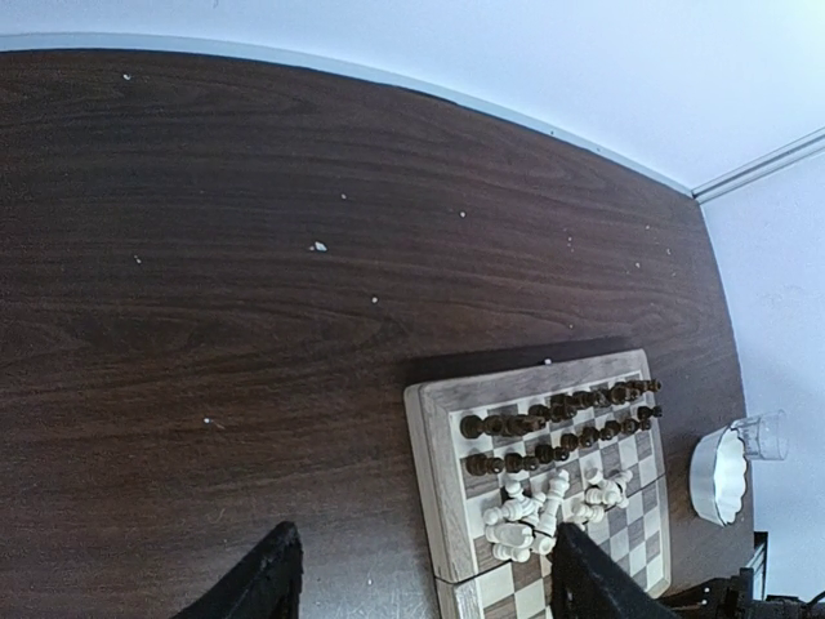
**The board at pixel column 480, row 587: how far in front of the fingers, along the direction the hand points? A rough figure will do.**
Close to 11cm.

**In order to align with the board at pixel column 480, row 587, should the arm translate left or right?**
That's right.

